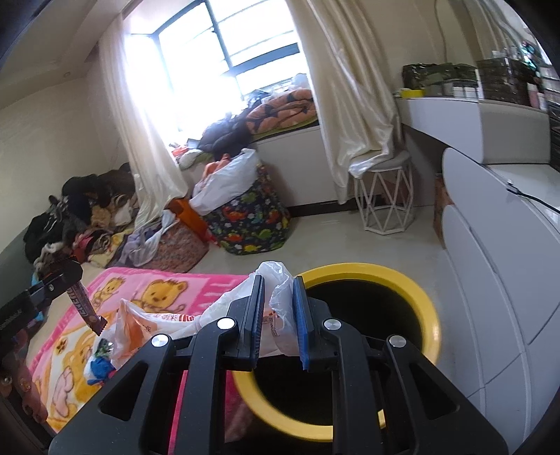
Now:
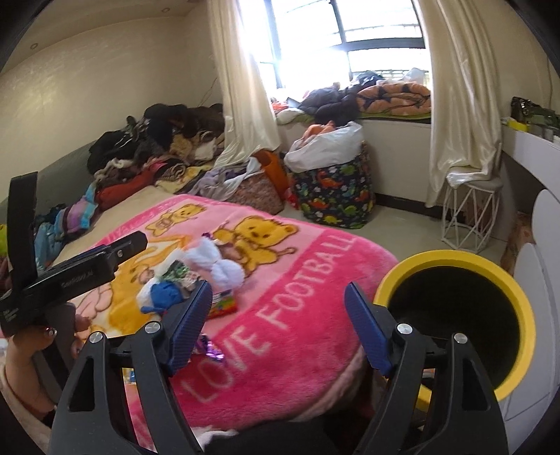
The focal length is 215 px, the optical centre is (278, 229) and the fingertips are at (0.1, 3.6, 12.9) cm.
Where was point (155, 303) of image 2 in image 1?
[96, 376]
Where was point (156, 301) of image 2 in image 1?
[96, 374]
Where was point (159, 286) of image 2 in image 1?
[95, 362]
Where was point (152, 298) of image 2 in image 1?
[93, 372]
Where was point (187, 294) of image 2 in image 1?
[115, 363]
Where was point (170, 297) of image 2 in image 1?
[104, 369]
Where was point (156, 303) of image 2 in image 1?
[97, 375]
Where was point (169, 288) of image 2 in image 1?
[102, 362]
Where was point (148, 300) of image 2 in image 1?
[91, 374]
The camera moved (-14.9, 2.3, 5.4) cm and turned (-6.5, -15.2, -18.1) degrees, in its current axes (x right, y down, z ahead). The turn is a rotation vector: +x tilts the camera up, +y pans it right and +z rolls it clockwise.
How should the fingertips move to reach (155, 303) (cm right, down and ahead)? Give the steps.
Same point in image 1: (96, 376)
Lens distortion: too large to triangulate
Depth by eye ≈ 27.9 cm
Right of the camera ≈ -19.0 cm
Down from the camera ≈ 11.6 cm
Offset = (right, down, depth) − fingertips = (-19.0, 11.6, 27.9) − (0.1, 3.6, 12.9) = (-19.1, 8.0, 15.0) cm
Between the fingers? no
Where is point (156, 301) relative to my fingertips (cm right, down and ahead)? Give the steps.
Same point in image 1: (96, 374)
Lens distortion: too large to triangulate
Depth by eye ≈ 28.1 cm
Right of the camera ≈ -19.0 cm
Down from the camera ≈ 11.3 cm
Offset = (right, down, depth) − fingertips = (-19.0, 11.3, 28.1) − (0.1, 3.6, 12.9) = (-19.1, 7.7, 15.2) cm
Between the fingers? no
